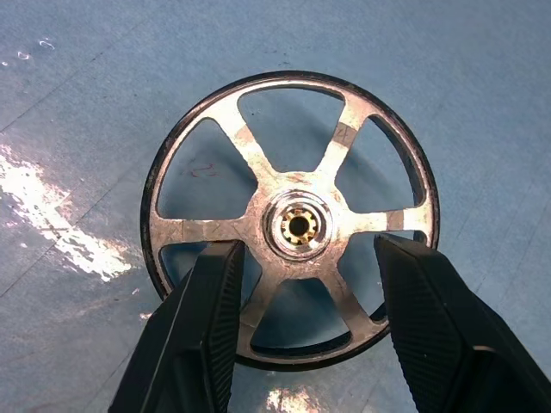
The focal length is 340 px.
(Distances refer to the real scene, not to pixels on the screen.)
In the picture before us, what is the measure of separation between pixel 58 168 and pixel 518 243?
0.21 metres

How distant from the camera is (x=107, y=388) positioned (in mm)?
111

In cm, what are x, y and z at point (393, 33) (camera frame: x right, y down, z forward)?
(6.5, -9.3, 18.0)

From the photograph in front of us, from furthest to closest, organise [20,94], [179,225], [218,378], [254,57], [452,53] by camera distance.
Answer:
[452,53] > [254,57] > [20,94] > [179,225] > [218,378]

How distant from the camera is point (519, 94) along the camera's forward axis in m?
0.19

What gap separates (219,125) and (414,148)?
0.06 m

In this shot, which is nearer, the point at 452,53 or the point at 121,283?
the point at 121,283

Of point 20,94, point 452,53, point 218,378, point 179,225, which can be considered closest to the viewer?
point 218,378

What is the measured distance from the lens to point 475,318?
6.4 centimetres

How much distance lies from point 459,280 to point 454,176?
4.42 inches

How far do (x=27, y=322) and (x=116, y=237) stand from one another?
0.124 ft

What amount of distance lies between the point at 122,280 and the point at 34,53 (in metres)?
0.10

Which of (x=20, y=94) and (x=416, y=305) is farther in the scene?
(x=20, y=94)

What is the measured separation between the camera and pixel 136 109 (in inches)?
5.29

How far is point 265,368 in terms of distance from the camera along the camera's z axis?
0.331 ft

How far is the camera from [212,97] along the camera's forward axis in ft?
0.31

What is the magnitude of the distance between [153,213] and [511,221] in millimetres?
172

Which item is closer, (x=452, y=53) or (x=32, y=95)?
(x=32, y=95)

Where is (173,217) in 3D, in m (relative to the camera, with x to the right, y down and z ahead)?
(-0.038, 0.004, 0.128)

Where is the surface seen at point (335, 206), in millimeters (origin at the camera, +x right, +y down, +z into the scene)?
(18, 0, 101)

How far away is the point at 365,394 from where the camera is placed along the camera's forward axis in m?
0.13

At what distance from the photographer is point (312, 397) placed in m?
0.12

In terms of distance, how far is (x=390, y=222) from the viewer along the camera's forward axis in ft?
0.33
